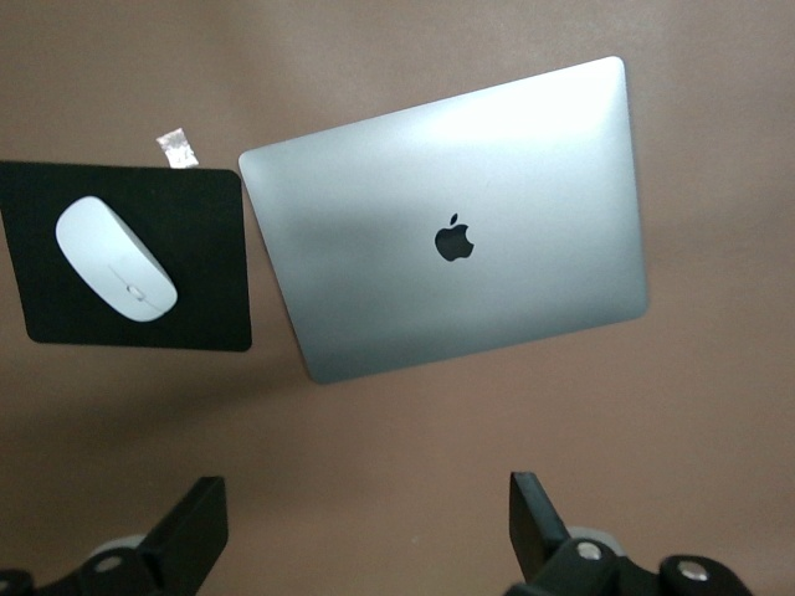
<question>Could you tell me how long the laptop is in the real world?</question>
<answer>It comes to about 11.9 in.</answer>
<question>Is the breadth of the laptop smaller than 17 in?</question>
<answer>Yes</answer>
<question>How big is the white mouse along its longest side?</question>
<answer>4.4 in, roughly.</answer>
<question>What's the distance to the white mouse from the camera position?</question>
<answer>Approximately 15.3 in.</answer>
